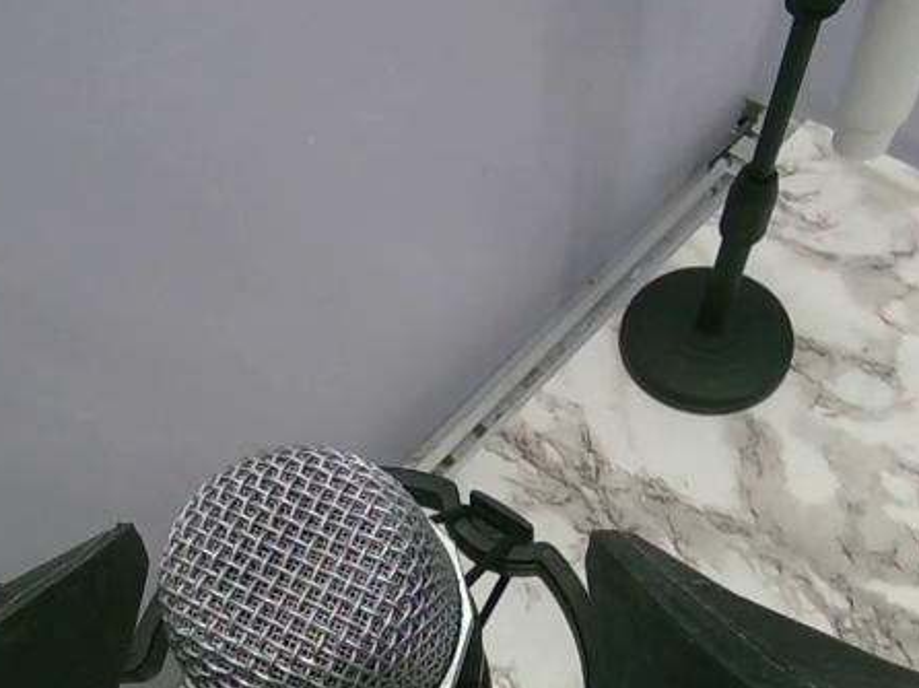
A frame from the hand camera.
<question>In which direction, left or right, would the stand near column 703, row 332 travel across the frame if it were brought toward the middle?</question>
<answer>Left.</answer>
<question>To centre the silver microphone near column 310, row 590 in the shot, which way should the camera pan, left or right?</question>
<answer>Left.</answer>
